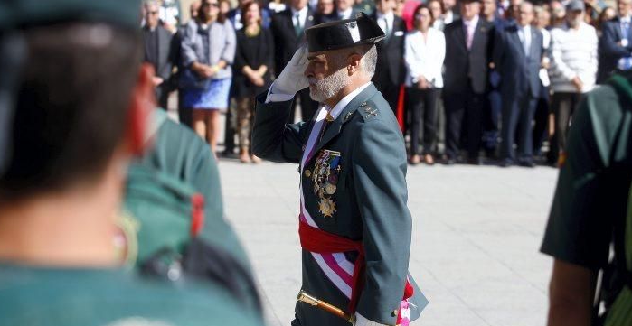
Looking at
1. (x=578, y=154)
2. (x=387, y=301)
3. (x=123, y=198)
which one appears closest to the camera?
(x=123, y=198)

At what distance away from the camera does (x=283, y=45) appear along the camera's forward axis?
13.5 m

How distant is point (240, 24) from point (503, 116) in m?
3.14

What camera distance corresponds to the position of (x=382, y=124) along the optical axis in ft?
13.6

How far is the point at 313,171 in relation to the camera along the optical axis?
14.0ft

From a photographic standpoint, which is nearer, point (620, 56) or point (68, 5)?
point (68, 5)

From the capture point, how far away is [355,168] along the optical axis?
4.07m

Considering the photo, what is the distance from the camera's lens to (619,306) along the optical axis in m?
2.28

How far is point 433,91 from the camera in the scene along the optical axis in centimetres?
1340

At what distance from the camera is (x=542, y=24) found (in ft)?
47.5

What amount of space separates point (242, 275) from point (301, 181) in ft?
9.20

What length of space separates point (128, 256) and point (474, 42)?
40.1ft

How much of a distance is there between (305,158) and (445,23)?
34.3ft

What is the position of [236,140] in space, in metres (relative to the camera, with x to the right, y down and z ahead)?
(-0.95, -0.27, 14.65)

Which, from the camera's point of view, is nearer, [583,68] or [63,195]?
[63,195]

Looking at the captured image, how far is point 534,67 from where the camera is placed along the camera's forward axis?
13.8 metres

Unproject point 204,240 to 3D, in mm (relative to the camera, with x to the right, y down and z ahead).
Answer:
(-144, 101, 1591)

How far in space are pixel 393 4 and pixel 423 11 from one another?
0.78 meters

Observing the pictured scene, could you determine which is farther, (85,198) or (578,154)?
(578,154)

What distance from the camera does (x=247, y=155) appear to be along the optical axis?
1314 cm

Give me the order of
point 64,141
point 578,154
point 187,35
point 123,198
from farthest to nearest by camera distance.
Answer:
point 187,35
point 578,154
point 123,198
point 64,141

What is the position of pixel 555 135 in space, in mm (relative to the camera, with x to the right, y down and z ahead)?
(2778, -325, 14189)

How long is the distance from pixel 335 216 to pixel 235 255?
2577 mm
